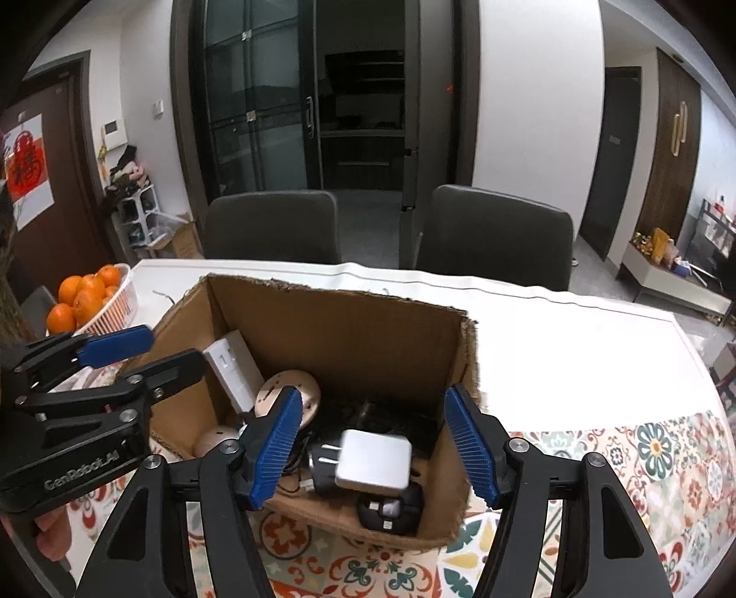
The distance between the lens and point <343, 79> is 2297 millimetres.
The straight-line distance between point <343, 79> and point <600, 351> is 3371 millimetres.
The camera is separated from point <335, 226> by 545 millimetres.
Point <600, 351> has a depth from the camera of 339 millimetres.
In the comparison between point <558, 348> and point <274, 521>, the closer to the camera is point <274, 521>.
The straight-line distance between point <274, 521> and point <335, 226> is 506 millimetres.
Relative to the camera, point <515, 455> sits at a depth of 67 millimetres.
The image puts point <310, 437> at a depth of 240 millimetres.
